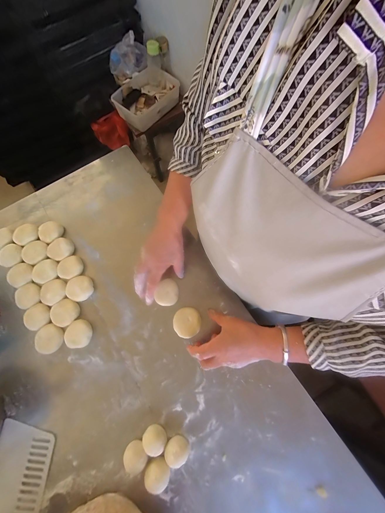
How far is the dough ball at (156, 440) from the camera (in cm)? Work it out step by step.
Edges: (154, 423), (154, 457)
Real size: about 6.6 cm
Apparent size = 457 - 423 = 34 px
Focal length: about 200 px
Depth = focal length * real size / apparent size = 200 * 6.6 / 34 = 38.8 cm
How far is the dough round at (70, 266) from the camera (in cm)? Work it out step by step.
Edges: (57, 273), (83, 262)
Real size: about 6.9 cm
Apparent size = sqrt((83 - 57)^2 + (273 - 262)^2) = 28 px
Depth = focal length * real size / apparent size = 200 * 6.9 / 28 = 49.3 cm
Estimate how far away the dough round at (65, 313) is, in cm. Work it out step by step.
Edges: (52, 322), (77, 302)
Real size: about 7.3 cm
Apparent size = sqrt((77 - 52)^2 + (322 - 302)^2) = 32 px
Depth = focal length * real size / apparent size = 200 * 7.3 / 32 = 45.6 cm
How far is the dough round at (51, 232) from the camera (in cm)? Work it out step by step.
Edges: (38, 231), (64, 231)
Real size: about 6.9 cm
Apparent size = 64 - 38 = 26 px
Depth = focal length * real size / apparent size = 200 * 6.9 / 26 = 53.1 cm
